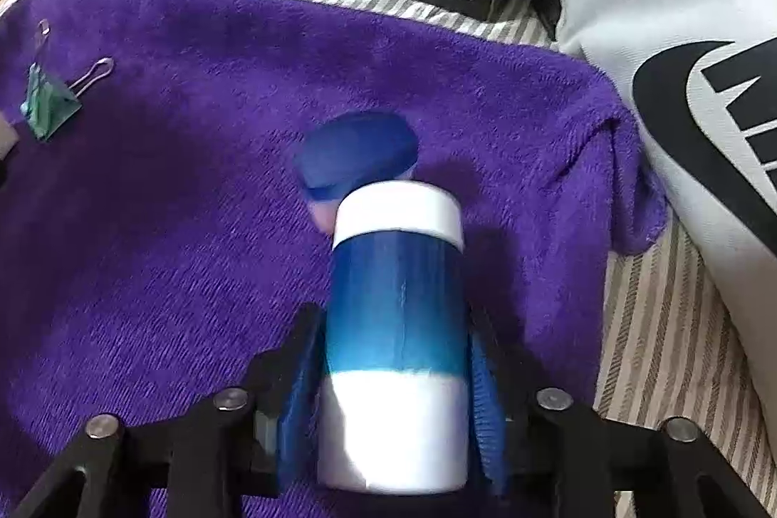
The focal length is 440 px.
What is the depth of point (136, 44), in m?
0.182
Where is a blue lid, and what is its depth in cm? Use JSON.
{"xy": [357, 149], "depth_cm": 12.0}
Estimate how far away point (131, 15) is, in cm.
17.4
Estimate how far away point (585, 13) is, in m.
0.161
